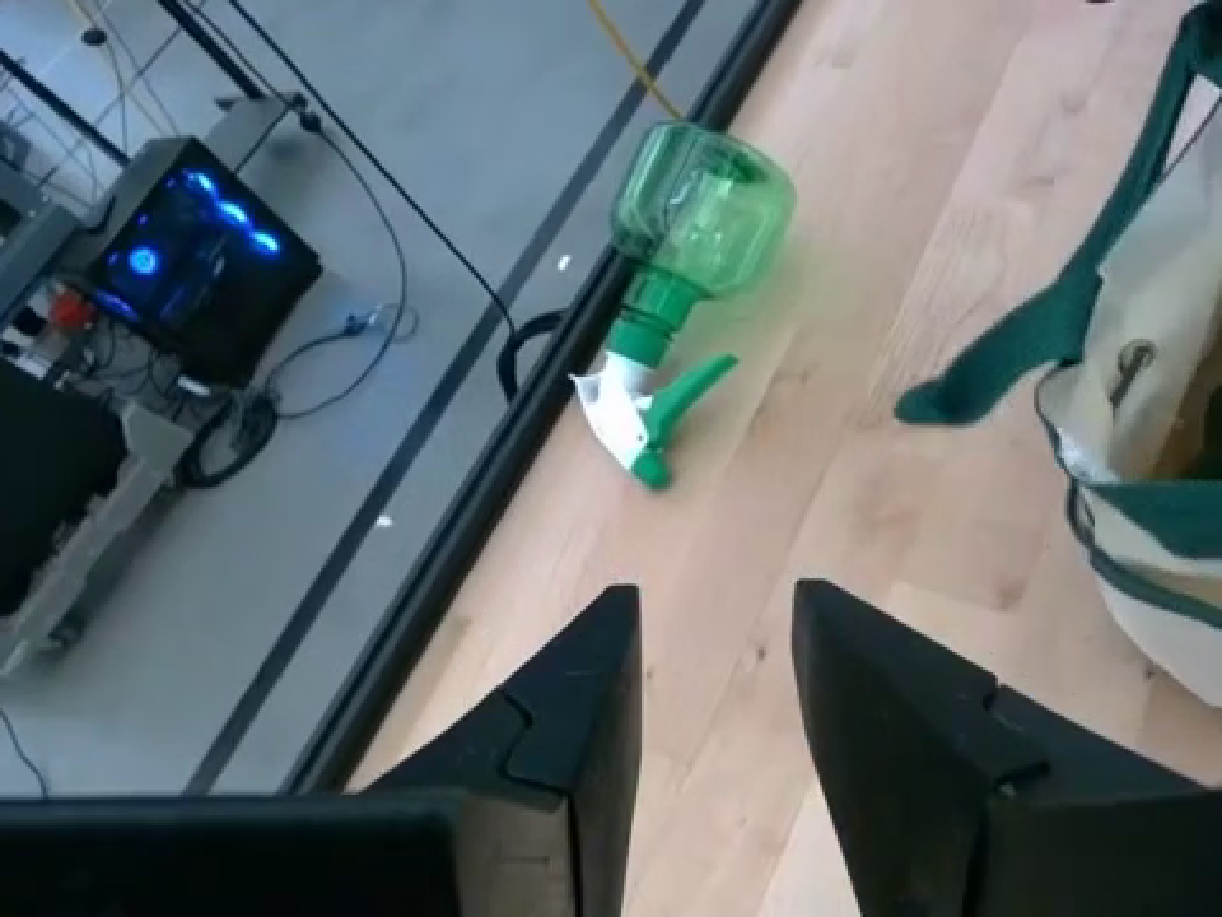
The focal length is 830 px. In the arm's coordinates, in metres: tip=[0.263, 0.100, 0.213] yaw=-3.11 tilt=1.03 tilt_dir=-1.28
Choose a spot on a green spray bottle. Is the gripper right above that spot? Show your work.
Green spray bottle: pixel (709, 194)
Where the gripper would land: (924, 880)
Offset right in the picture ≈ -0.033 m
Offset up in the picture ≈ 0.293 m
Picture right, in the arm's axes = (cos(yaw), sin(yaw)) = (cos(-3.11), sin(-3.11)) = (-1.000, -0.032)
Picture up, in the arm's axes = (-sin(yaw), cos(yaw)) = (0.032, -1.000)
Move = offset right · picture right + offset up · picture up = -0.033 · (-1.000, -0.032) + 0.293 · (0.032, -1.000) = (0.042, -0.292) m
Goal = tip + move = (0.263, 0.100) + (0.042, -0.292) = (0.305, -0.192) m
Length of the move = √(0.042² + (-0.292)²) = 0.295 m
Lined up (within 0.02 m)? 0.295 ≥ 0.02, so no
